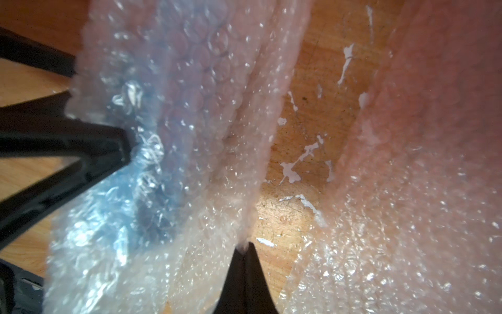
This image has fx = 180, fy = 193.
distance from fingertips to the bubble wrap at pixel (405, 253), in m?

0.116

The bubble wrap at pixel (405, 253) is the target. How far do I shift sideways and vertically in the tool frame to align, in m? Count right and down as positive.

[0.112, 0.026]

